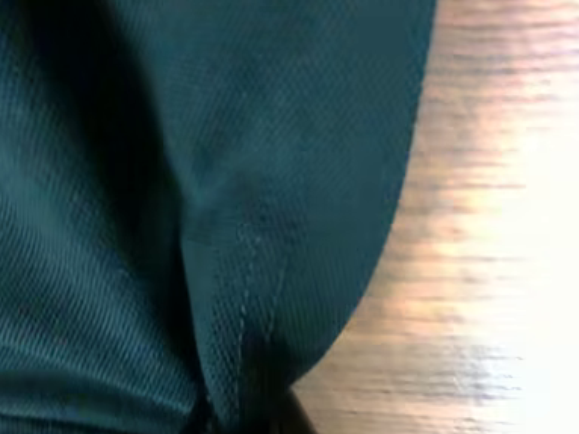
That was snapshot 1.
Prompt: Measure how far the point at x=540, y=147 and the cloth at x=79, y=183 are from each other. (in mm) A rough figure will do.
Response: 78 millimetres

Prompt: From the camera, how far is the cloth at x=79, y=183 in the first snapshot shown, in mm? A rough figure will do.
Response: 87 millimetres

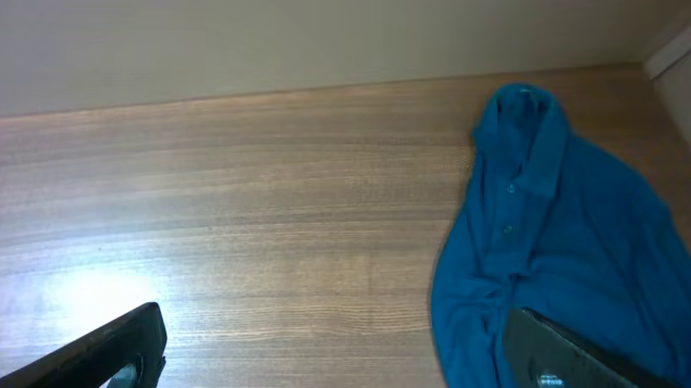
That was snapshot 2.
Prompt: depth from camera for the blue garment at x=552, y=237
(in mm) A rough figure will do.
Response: 453 millimetres

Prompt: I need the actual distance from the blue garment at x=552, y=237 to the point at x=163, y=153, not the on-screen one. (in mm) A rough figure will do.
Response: 571 millimetres

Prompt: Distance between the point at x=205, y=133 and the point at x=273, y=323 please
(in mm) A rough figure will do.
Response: 317 millimetres

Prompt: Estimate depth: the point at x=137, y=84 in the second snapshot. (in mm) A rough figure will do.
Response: 547 millimetres

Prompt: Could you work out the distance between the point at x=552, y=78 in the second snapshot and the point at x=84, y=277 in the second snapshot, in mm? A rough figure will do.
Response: 769 millimetres

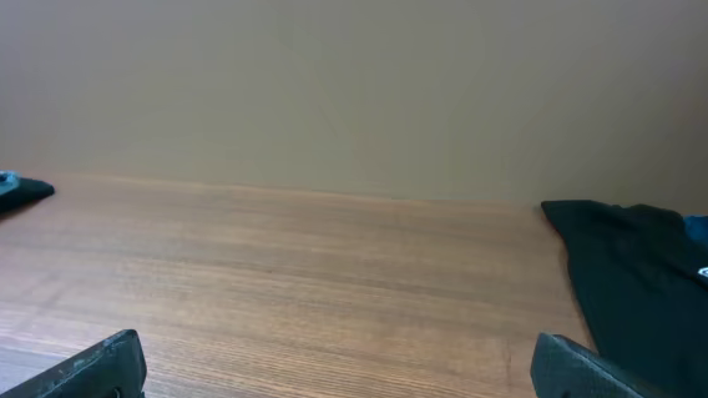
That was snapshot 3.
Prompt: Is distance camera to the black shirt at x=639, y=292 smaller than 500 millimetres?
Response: Yes

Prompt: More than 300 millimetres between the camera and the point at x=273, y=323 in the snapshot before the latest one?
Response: Yes

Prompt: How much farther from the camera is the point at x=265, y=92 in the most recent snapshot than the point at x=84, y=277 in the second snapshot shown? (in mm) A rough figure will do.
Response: 127 millimetres

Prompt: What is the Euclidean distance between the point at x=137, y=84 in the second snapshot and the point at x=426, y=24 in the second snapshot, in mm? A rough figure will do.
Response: 447 millimetres

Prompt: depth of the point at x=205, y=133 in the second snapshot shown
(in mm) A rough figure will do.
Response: 561 millimetres

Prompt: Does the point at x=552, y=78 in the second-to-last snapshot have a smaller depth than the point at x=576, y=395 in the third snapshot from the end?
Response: No

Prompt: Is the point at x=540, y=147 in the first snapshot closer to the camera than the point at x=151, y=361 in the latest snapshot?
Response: Yes

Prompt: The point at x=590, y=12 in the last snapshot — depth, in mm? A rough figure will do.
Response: 481 millimetres

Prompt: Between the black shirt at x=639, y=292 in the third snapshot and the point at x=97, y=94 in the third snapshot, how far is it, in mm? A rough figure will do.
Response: 791 millimetres

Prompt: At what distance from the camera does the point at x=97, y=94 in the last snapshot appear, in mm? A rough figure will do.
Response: 652 millimetres

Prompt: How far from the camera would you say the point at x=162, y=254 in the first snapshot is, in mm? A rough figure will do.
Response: 93 millimetres

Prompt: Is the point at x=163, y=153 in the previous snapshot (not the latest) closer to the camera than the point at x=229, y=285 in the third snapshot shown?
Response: No

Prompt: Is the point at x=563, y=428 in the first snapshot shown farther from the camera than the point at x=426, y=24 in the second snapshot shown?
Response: No

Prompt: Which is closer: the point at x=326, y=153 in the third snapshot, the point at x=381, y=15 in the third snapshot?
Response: The point at x=381, y=15 in the third snapshot

